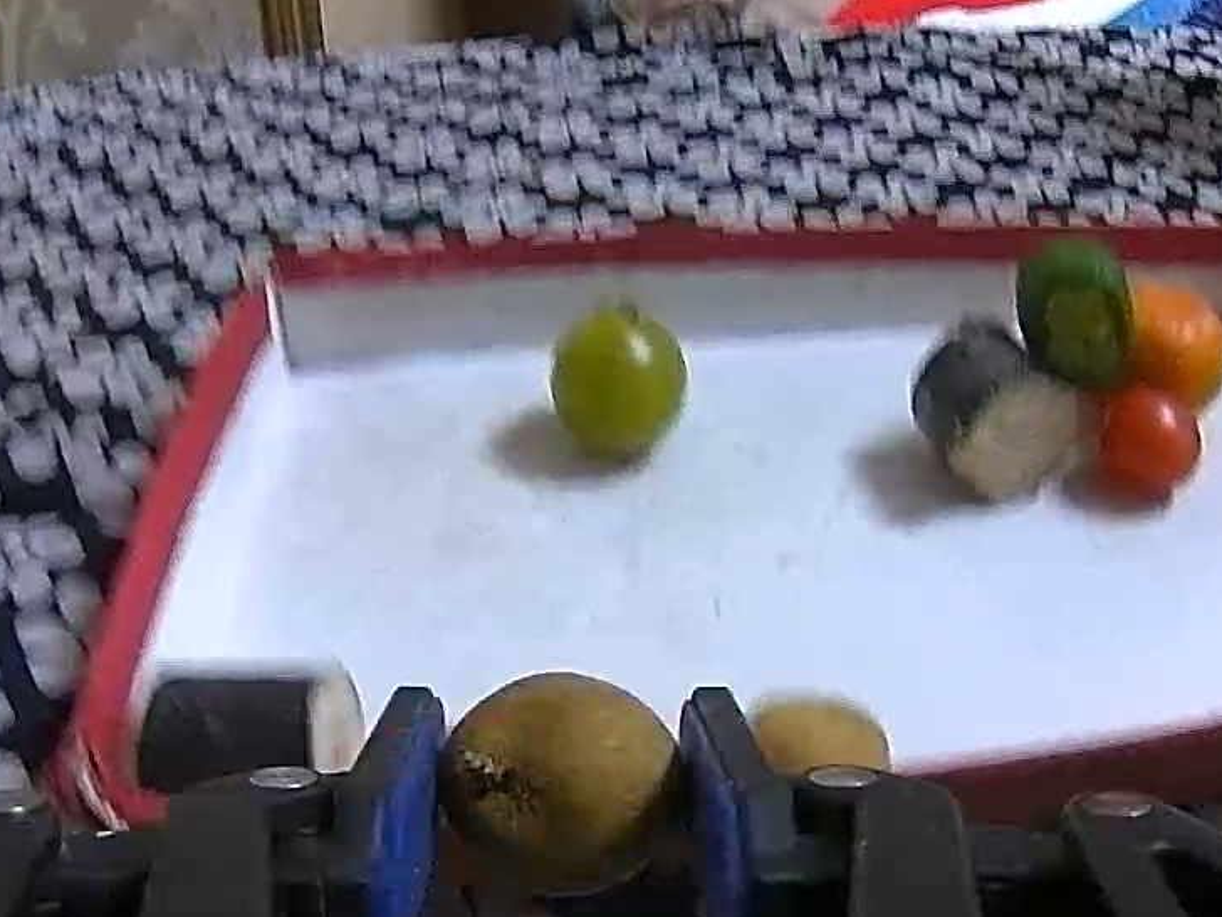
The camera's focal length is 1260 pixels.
direction to move the green fruit at x=1073, y=313 to reach the green tomato at x=616, y=380, left or right: left
The red tray at x=172, y=477 is placed, relative to the red tomato at x=1148, y=439, to the left in this shot.
For the brown kiwi to get to the red tray at x=172, y=477, it must be dragged across the image to the left.
Vertical direction of the brown kiwi from the green tomato at x=616, y=380 in the frame: down
Sliding the brown kiwi over to the red tray at x=172, y=477 would move it in the image in this vertical direction: up.
For the red tomato at x=1148, y=439 versus the brown kiwi in the camera frame, the vertical direction is up.
